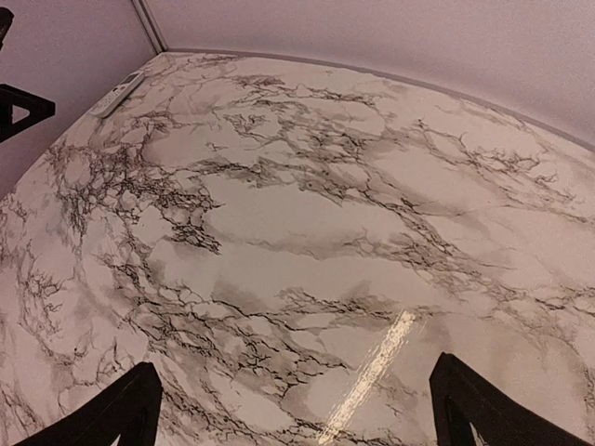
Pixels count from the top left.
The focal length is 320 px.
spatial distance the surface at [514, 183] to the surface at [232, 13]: 54.7 cm.
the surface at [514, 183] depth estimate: 26.3 cm.
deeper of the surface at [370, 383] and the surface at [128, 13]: The surface at [128, 13].
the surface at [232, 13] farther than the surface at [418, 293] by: 28.5 cm.
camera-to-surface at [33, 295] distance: 31.2 cm.
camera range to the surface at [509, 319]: 19.8 cm.
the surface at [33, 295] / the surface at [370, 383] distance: 40.3 cm.
